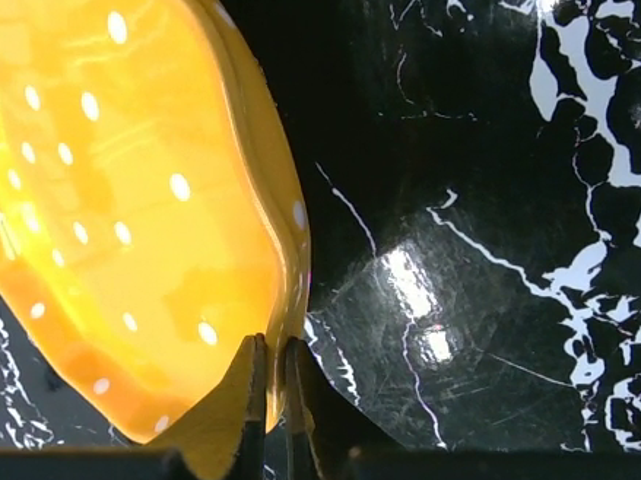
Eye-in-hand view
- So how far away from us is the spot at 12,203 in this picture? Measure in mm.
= 223
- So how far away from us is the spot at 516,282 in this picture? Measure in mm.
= 181
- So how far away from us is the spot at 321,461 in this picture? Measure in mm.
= 71
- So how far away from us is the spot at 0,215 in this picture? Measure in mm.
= 228
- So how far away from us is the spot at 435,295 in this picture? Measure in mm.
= 193
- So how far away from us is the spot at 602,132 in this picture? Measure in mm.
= 156
